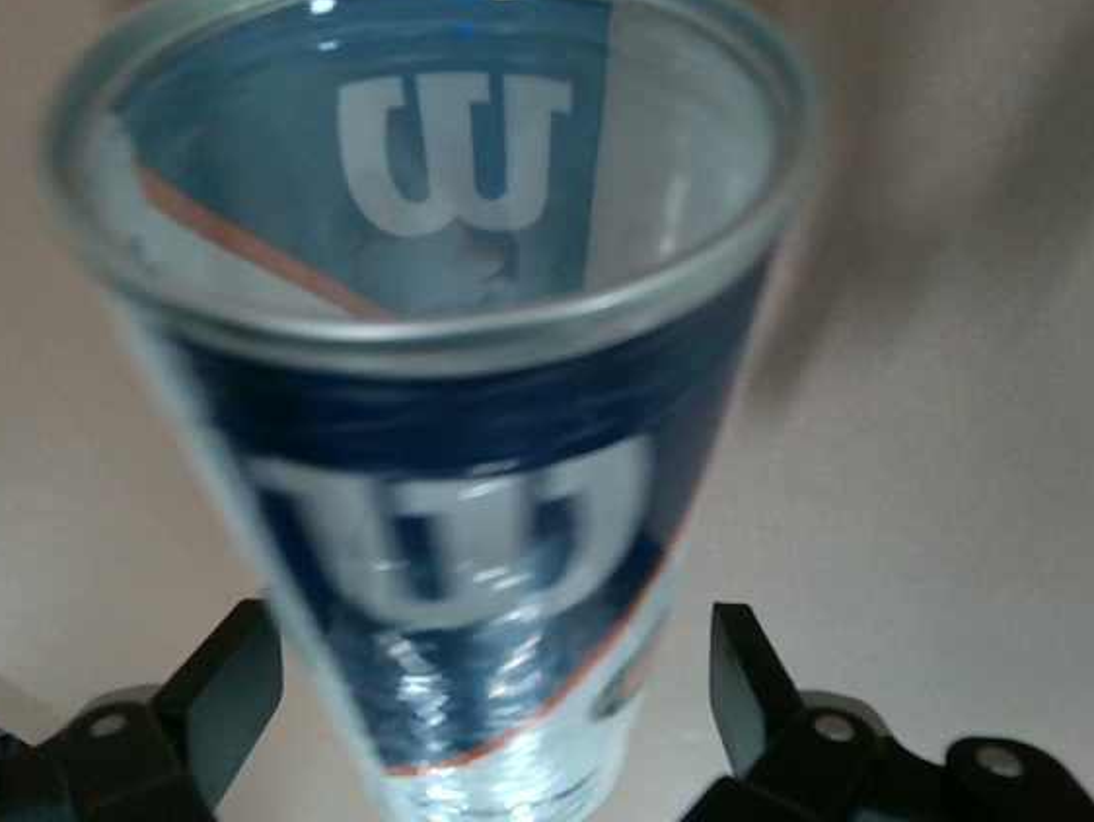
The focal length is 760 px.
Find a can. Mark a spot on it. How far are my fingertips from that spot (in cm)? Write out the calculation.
Where the fingertips would meet: at (494, 648), depth ~ 16.4 cm
Can: at (429, 209), depth ~ 12.5 cm
Ahead = object depth - fingertip depth = 12.5 - 16.4 = -3.9 cm
Right of the fingertips ~ -0.8 cm
Down from the fingertips ~ -8.8 cm
Distance = sqrt(ahead**2 + right**2 + down**2) = sqrt((-3.9)**2 + (-0.8)**2 + (-8.8)**2) = 9.7 cm
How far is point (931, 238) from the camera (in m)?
0.12
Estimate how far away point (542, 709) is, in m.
0.13
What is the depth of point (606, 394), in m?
0.10
